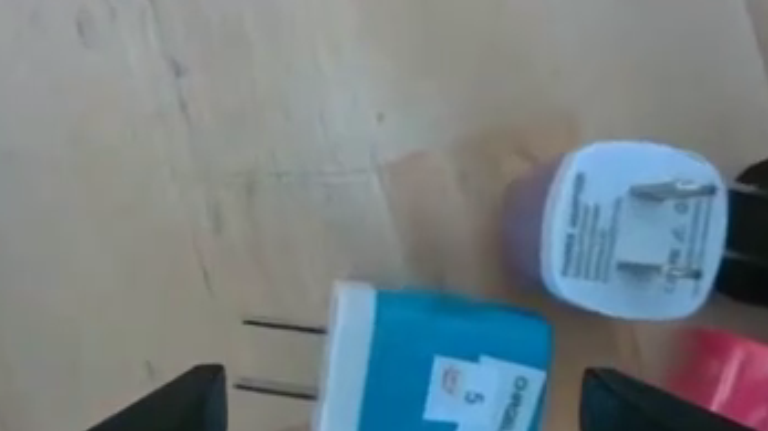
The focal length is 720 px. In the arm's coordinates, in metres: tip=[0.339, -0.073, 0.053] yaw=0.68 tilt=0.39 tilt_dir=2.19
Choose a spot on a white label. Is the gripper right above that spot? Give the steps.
White label: at (499, 427)
Where the gripper would land: (394, 378)
Gap right in the picture ≈ 0.019 m
Gap up in the picture ≈ -0.009 m
Picture right, in the arm's axes = (cos(yaw), sin(yaw)) = (cos(0.68), sin(0.68)) = (0.778, 0.629)
Picture up, in the arm's axes = (-sin(yaw), cos(yaw)) = (-0.629, 0.778)
Move = gap right × picture right + gap up × picture up = 0.019 × (0.778, 0.629) + (-0.009) × (-0.629, 0.778) = (0.020, 0.005) m
Goal = tip + move = (0.339, -0.073) + (0.020, 0.005) = (0.359, -0.068) m
Length of the move = √(0.020² + 0.005²) = 0.021 m
Lined up (within 0.02 m)? 0.021 ≥ 0.02, so no
